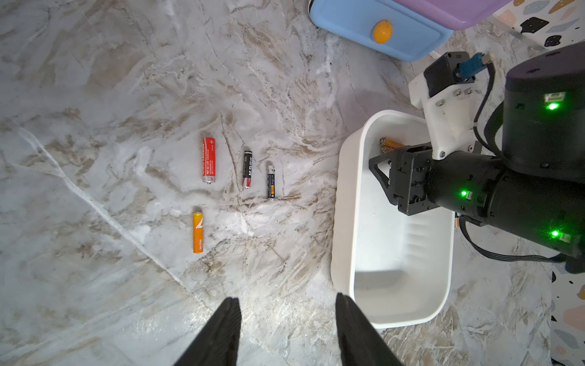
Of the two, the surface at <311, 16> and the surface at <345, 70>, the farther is the surface at <345, 70>.
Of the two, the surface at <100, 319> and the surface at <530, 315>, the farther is the surface at <530, 315>.
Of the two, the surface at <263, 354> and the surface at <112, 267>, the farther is the surface at <263, 354>.
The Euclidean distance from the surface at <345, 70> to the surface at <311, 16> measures 8.2 cm.
